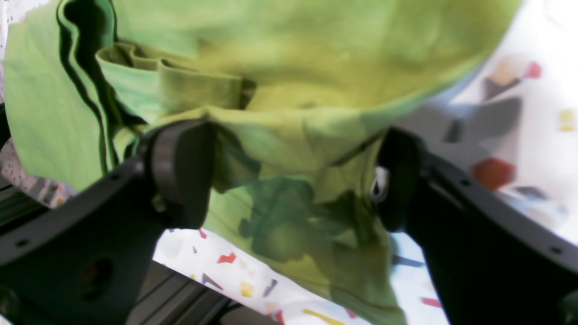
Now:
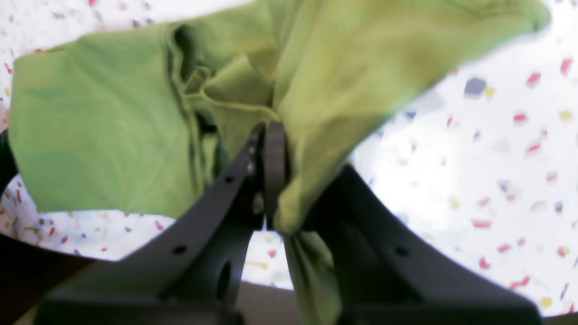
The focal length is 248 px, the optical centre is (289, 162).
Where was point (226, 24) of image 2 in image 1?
out of view
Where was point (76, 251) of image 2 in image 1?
hidden
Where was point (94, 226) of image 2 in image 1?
hidden
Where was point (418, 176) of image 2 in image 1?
out of view
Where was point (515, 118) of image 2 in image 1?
out of view
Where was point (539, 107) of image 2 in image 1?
out of view
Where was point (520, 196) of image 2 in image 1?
out of view
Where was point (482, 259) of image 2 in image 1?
out of view
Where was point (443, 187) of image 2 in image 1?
out of view
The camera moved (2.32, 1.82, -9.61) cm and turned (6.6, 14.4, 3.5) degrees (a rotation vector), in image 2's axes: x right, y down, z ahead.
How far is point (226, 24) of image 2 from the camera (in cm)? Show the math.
Same point in image 1: out of view, so can't triangulate
Depth by eye ≈ 16.4 cm
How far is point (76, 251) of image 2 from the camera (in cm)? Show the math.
Same point in image 1: hidden, so can't triangulate
Depth by eye ≈ 30.5 cm
